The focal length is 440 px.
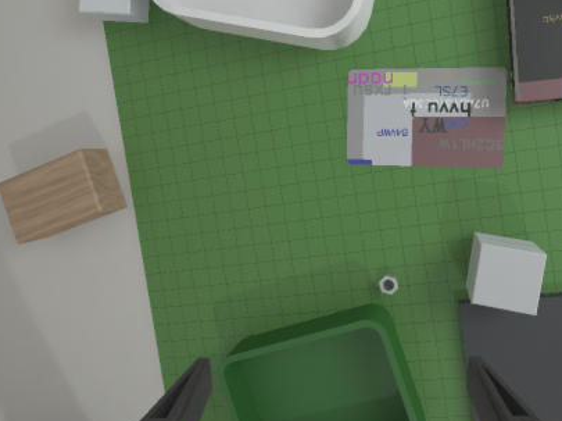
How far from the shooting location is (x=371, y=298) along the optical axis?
0.849 ft

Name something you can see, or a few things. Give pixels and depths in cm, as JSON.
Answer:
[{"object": "tile", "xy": [555, 361], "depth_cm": 22.5}, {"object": "tray", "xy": [324, 400], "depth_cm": 27.4}, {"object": "card", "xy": [426, 117], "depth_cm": 23.3}, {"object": "block", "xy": [505, 273], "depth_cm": 20.4}, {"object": "nut", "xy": [389, 289], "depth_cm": 25.2}]

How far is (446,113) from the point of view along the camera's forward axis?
230mm

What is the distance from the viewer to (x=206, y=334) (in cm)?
29.7

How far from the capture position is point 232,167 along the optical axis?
0.903 feet

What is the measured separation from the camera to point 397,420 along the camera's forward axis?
0.856 feet

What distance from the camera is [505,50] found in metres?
0.22

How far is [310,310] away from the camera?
0.27 m

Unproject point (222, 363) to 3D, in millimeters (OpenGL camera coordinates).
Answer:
(-31, -86, -266)

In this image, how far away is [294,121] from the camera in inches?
10.18
